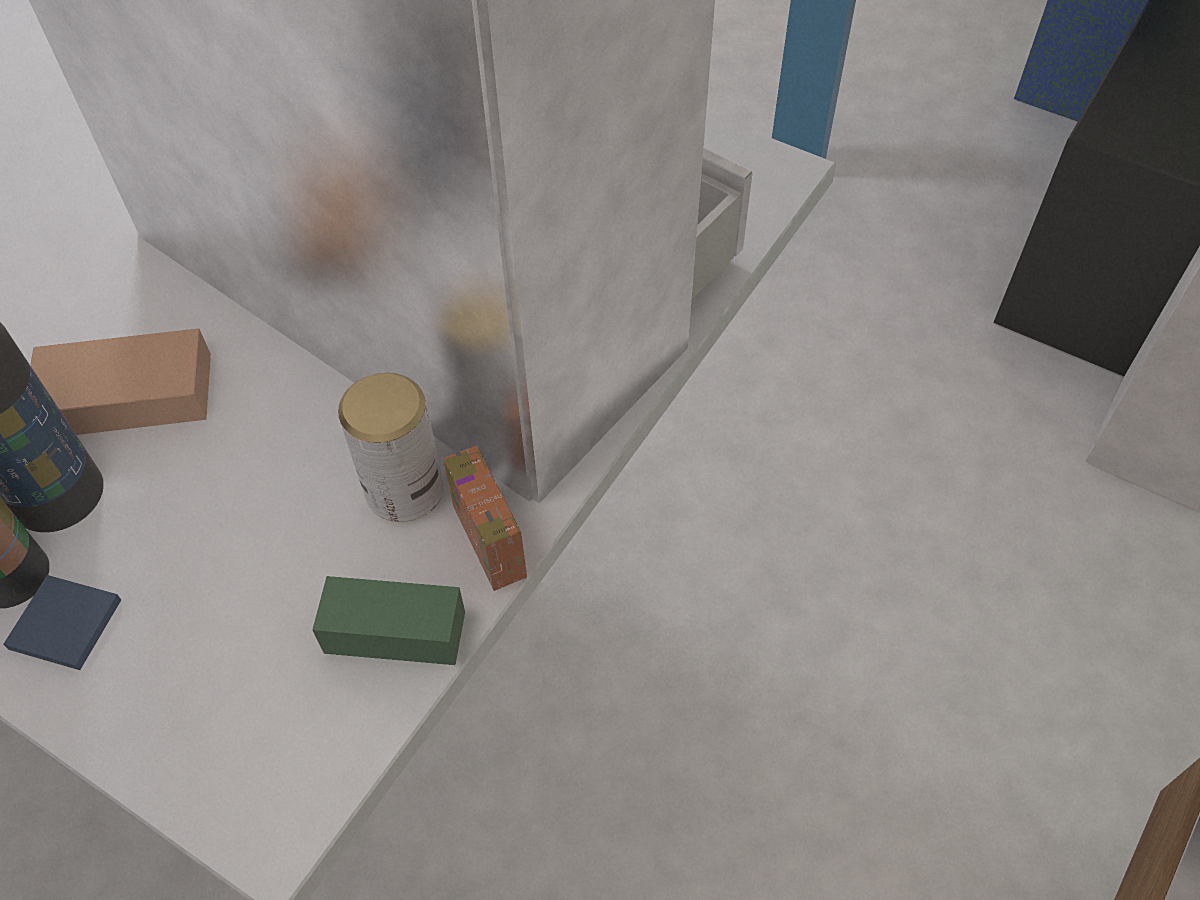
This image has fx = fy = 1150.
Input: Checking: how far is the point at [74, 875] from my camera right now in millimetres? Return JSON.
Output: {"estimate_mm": 1543}
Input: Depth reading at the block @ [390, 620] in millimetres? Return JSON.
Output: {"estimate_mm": 858}
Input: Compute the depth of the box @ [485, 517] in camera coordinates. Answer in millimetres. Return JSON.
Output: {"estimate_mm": 871}
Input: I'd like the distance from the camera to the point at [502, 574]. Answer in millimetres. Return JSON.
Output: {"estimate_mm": 902}
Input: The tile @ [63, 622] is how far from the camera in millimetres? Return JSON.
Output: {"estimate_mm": 895}
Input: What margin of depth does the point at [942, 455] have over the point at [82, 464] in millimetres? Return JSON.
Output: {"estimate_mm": 975}
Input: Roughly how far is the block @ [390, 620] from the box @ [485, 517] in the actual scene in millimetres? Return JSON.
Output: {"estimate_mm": 104}
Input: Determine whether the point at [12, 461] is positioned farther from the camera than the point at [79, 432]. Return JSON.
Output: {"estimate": false}
